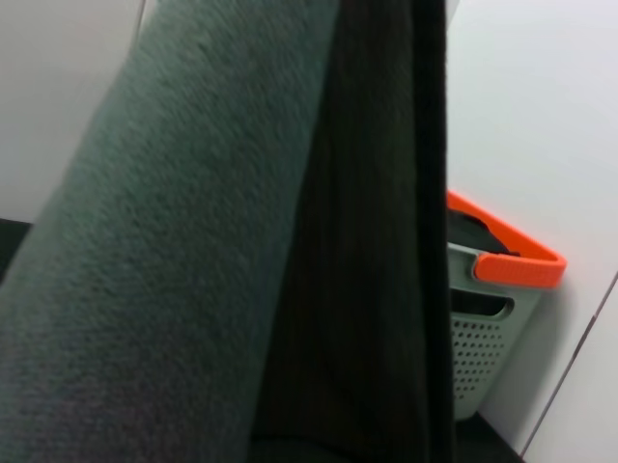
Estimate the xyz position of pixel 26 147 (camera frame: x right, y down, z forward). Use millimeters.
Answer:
(-330, -99, 674)

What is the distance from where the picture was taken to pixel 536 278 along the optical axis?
0.522 metres

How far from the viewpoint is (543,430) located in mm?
571

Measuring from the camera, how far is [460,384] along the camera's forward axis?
56.4 centimetres

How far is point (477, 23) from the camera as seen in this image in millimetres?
759

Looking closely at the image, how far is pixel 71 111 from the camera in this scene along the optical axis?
0.677m

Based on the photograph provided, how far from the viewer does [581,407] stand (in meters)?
0.540

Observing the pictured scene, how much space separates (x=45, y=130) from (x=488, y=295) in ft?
1.693

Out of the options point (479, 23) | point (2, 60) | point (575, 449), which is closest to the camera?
point (575, 449)

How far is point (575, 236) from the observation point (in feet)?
1.898

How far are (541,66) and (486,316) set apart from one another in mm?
306

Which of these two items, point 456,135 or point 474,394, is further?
point 456,135

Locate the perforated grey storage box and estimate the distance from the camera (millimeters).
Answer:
(483, 358), 560 millimeters

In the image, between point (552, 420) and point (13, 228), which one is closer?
point (552, 420)

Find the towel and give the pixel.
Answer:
[175,251]

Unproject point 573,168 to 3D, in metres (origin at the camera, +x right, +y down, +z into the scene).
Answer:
(0.260, -0.066, 0.596)

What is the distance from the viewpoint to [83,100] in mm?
678

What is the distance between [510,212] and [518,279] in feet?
0.540

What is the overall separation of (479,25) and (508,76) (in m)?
0.103
